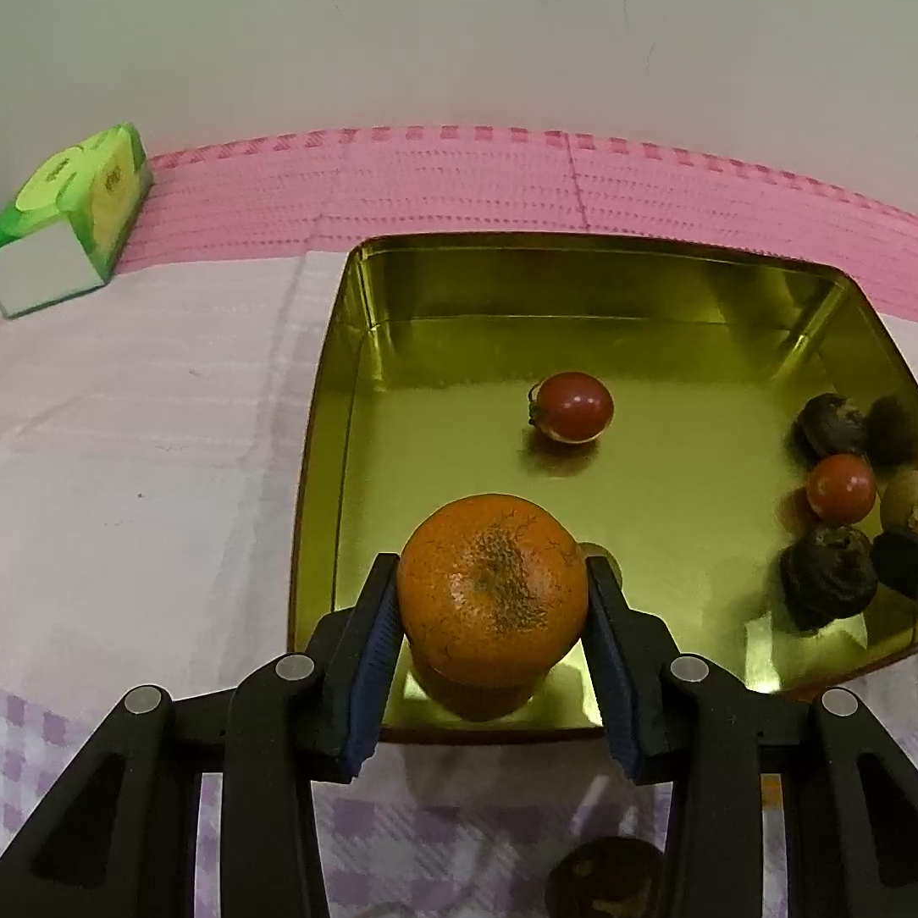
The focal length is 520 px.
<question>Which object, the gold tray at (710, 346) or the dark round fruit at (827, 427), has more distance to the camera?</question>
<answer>the gold tray</answer>
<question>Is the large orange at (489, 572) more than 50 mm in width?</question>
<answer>no</answer>
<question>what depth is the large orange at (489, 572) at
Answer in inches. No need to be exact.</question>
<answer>4 in</answer>
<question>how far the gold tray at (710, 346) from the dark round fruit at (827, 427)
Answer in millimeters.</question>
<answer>71 mm</answer>
